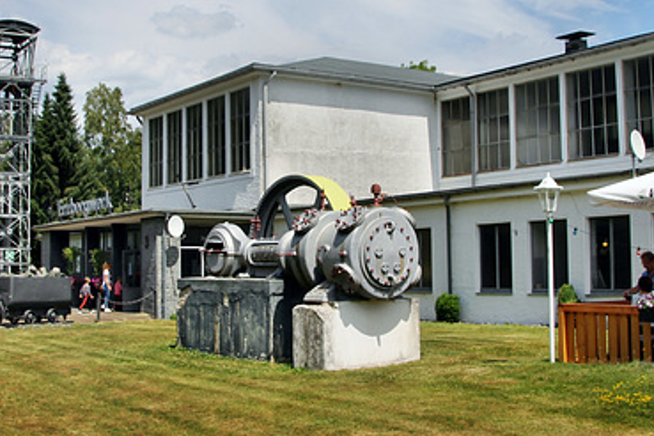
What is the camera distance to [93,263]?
3890 centimetres

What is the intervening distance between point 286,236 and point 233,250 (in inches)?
65.2

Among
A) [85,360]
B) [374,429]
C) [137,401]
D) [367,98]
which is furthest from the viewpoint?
[367,98]

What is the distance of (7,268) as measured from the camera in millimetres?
51532

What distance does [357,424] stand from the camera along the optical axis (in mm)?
8870

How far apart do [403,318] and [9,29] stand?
46.0 meters

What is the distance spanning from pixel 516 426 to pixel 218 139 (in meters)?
26.0

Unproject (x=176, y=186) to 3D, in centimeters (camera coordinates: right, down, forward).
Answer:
(-606, -125, 3634)

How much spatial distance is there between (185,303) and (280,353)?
307 cm

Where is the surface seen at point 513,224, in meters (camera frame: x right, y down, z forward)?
(4.78, 0.15, 23.39)

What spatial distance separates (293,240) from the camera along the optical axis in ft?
44.9

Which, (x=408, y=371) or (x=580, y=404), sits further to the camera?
(x=408, y=371)

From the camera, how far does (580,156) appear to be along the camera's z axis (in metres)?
28.8

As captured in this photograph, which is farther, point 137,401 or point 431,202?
point 431,202

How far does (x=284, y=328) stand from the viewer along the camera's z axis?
13779 mm

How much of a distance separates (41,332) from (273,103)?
38.3 ft

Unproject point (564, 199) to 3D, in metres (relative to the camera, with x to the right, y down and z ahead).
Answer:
(5.91, -0.47, 22.67)

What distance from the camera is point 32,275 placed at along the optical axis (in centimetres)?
2689

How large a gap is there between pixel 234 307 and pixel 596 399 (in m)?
6.71

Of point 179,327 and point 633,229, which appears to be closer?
point 179,327

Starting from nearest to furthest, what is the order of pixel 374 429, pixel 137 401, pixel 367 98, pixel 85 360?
pixel 374 429 → pixel 137 401 → pixel 85 360 → pixel 367 98

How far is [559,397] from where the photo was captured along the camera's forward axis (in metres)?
9.73

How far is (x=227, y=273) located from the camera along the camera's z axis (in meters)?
15.4
